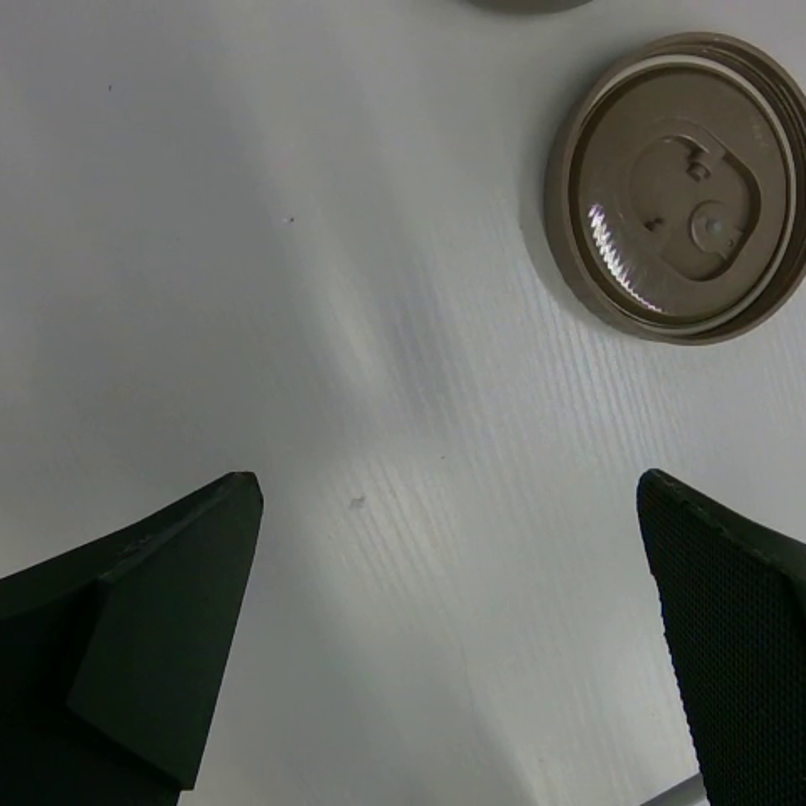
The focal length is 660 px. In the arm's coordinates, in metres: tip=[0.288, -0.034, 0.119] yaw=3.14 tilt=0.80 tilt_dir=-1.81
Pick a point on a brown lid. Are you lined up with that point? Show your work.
Brown lid: pixel (685, 180)
Going straight down, the gripper lands at: (384, 429)
Error right in the image ≈ 0.121 m
Error up in the image ≈ 0.095 m
Image right, in the arm's axes = (cos(yaw), sin(yaw)) = (cos(3.14), sin(3.14)) = (-1.000, 0.002)
Image up, in the arm's axes = (-sin(yaw), cos(yaw)) = (-0.002, -1.000)
Move = error right · image right + error up · image up = 0.121 · (-1.000, 0.002) + 0.095 · (-0.002, -1.000) = (-0.121, -0.095) m
New position = tip + move = (0.288, -0.034) + (-0.121, -0.095) = (0.167, -0.129) m
Length of the move = √((-0.121)² + (-0.095)²) = 0.154 m
Lined up (within 0.02 m)? 0.154 ≥ 0.02, so no
